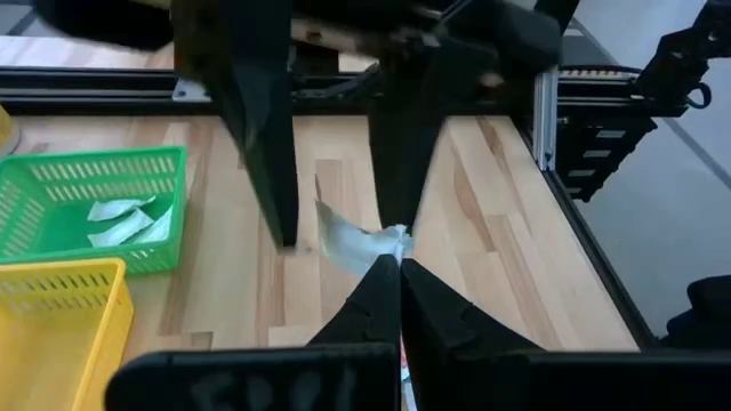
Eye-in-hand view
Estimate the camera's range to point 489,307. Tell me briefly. About 33.2 cm from the camera.
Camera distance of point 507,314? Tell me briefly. Roughly 33.0 cm from the viewpoint.
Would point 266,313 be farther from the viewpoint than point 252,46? yes
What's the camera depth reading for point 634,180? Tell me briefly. Somewhere near 166.1 cm.
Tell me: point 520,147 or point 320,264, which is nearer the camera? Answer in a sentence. That would be point 320,264.
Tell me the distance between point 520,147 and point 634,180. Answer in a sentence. It comes to 155.2 cm.
